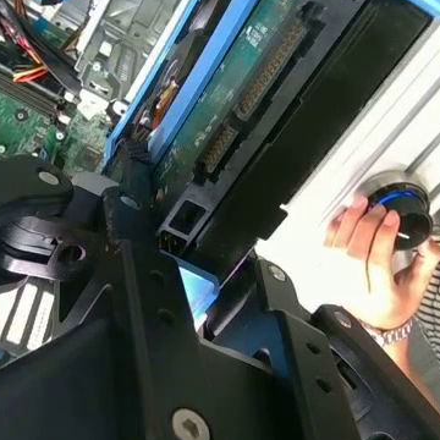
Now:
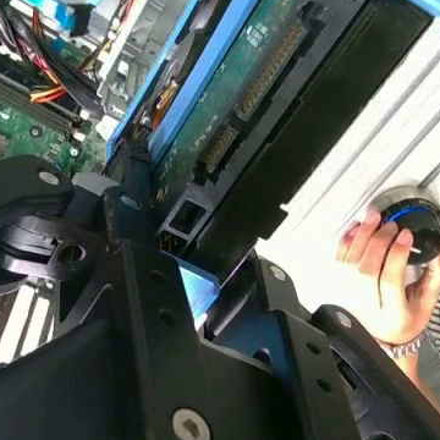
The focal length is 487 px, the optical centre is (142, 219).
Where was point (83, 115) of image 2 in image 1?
[68, 97]
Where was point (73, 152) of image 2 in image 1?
[59, 135]
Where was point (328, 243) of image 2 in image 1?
[316, 229]
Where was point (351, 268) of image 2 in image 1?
[339, 252]
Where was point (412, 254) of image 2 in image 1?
[400, 239]
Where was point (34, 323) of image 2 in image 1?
[21, 307]
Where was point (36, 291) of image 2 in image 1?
hidden
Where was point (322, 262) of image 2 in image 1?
[310, 248]
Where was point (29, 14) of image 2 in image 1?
out of view
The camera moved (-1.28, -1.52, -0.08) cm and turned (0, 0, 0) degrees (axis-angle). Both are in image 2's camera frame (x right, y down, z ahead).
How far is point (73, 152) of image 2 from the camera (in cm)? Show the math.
Match in image 1: (59, 135)
Lens distortion: small
Corrected for the turn = (59, 135) rotated by (0, 0, 0) degrees = (59, 135)
Shift in y = 135 - 152 = -17 px
Pixels from centre = 135 - 219 = -84 px
Depth = (focal length * move down - pixels from centre * move ahead) / shift = (487 * (-1.52) - (-84) * (-0.08)) / (-17) = (-740.24 - 6.72) / (-17) = -746.96 / (-17) = 43.9 cm
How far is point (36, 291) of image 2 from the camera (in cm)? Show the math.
Match in image 1: hidden, so can't triangulate
Estimated depth ~ 52.9 cm
